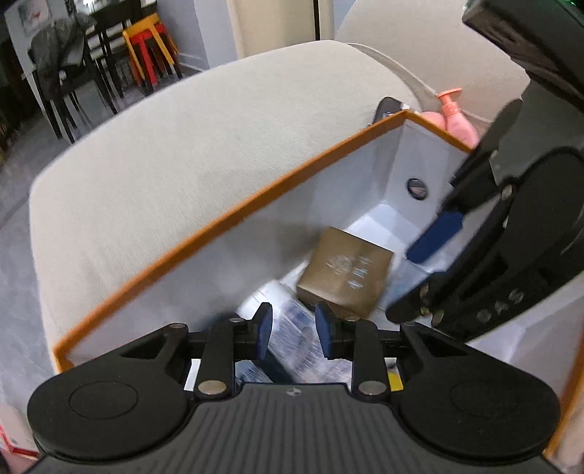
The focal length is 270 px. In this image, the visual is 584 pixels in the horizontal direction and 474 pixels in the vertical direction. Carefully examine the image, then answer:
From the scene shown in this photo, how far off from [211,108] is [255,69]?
98mm

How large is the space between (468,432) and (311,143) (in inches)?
11.39

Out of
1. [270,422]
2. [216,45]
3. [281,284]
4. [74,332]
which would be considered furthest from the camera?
[216,45]

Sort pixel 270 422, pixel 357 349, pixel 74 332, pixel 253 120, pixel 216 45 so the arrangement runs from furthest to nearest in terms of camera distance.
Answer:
pixel 216 45 → pixel 253 120 → pixel 74 332 → pixel 357 349 → pixel 270 422

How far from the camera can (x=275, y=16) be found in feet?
4.684

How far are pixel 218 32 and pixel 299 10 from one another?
2.203 ft

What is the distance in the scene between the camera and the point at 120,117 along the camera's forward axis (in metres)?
0.274

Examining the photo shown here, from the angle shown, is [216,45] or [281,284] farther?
[216,45]

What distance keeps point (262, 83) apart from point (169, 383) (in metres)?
0.347

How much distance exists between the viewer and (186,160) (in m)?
0.251

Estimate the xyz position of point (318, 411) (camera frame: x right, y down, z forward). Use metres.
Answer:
(0.005, 0.037, 0.053)

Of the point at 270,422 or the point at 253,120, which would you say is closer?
the point at 270,422

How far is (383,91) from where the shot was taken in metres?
0.334

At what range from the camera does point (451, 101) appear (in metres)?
0.295

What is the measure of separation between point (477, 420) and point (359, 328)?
6.0 cm

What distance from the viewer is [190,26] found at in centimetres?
123.5

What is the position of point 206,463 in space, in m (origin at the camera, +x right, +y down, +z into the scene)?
(-0.017, 0.040, 0.036)

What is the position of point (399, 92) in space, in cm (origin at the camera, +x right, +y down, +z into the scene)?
(15.4, -22.9, 34.2)

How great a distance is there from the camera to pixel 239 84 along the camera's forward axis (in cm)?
30.1

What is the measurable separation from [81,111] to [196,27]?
1656 mm

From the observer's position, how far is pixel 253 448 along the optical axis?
4.1cm

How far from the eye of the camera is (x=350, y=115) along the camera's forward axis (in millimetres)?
308

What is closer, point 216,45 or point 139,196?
point 139,196
